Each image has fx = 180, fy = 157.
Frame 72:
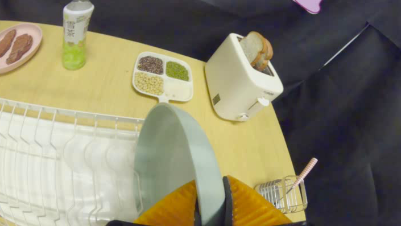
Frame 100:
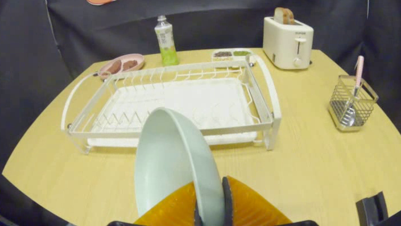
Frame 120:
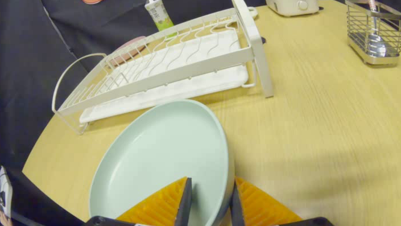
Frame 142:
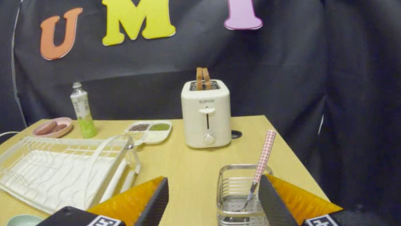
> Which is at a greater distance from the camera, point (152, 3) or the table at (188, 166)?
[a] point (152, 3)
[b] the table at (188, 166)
[a] point (152, 3)
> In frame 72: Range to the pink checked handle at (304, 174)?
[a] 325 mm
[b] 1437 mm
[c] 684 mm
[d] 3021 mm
[a] 325 mm
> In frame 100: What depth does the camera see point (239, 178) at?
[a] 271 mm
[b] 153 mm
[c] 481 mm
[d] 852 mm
[a] 271 mm
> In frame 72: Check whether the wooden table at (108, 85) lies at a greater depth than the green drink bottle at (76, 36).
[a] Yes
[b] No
[a] Yes
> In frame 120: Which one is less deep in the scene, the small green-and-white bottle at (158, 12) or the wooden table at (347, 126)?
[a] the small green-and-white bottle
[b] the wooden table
[b] the wooden table
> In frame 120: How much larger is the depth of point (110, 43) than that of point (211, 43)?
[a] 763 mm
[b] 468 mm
[b] 468 mm
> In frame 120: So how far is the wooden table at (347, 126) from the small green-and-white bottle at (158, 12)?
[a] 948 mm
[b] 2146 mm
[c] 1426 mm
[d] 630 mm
[d] 630 mm
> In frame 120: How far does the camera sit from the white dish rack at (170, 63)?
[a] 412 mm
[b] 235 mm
[a] 412 mm
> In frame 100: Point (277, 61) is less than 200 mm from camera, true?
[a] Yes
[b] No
[b] No
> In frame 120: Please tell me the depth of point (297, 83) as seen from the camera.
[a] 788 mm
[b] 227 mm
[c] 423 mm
[b] 227 mm
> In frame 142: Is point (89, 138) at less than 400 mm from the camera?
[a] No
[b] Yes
[a] No
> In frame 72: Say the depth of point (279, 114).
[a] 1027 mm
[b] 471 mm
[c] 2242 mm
[a] 1027 mm
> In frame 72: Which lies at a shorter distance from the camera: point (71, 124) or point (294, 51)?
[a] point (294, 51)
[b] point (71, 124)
[b] point (71, 124)
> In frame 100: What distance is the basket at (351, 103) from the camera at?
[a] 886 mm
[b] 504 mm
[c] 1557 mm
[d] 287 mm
[d] 287 mm
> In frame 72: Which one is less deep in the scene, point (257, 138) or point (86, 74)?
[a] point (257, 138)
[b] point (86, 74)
[b] point (86, 74)
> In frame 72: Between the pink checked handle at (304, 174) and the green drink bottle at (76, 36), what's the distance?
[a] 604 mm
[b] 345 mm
[a] 604 mm
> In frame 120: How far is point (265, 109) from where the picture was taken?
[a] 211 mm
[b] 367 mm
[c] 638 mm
[a] 211 mm
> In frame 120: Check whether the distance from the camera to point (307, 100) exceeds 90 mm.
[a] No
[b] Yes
[b] Yes
